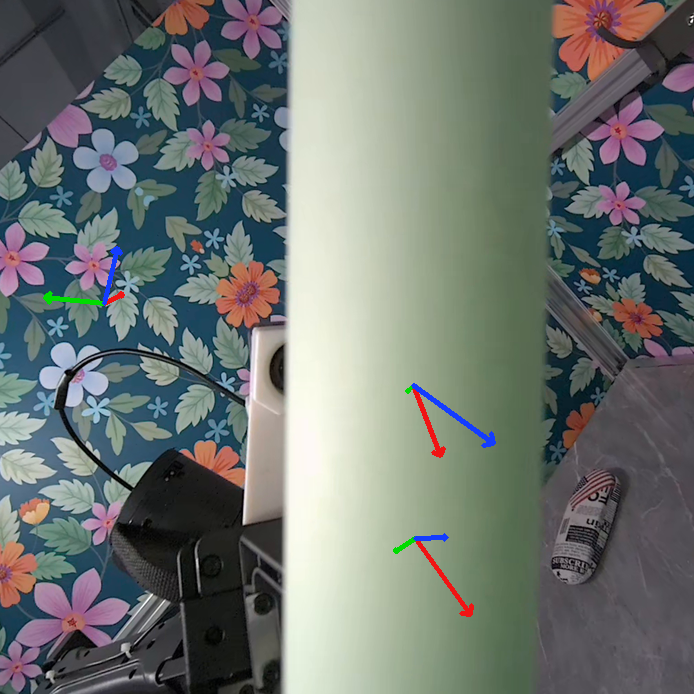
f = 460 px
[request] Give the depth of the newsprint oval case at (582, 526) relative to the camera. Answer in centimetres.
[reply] Somewhere near 62.4 cm.
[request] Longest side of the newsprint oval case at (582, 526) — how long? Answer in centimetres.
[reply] Best guess, 16.5 cm.
